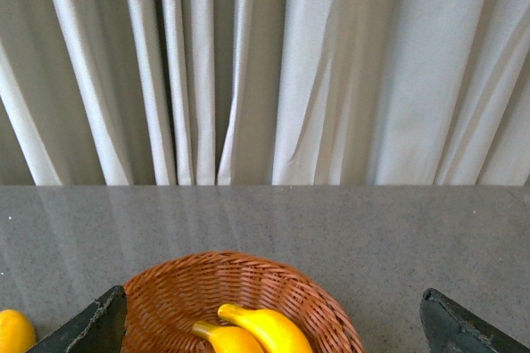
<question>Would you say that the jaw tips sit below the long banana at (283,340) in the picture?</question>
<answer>No</answer>
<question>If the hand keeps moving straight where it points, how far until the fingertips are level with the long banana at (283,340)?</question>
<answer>0.13 m</answer>
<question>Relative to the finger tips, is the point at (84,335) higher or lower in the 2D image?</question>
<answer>Lower</answer>
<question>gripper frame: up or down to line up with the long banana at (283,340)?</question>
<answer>Down</answer>
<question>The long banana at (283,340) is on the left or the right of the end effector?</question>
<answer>Right</answer>
